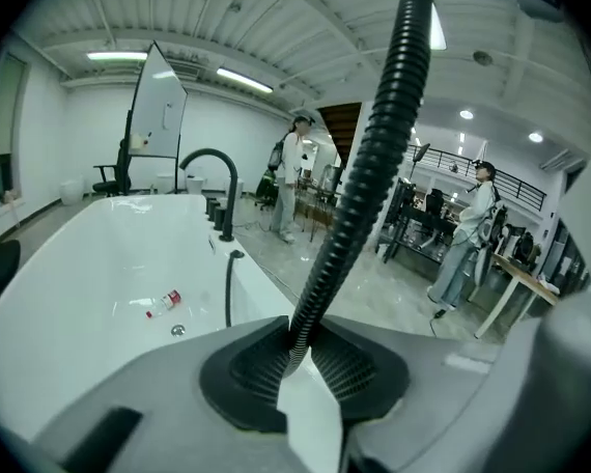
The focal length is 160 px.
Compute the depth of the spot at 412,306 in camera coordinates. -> Looks like 132.1cm.
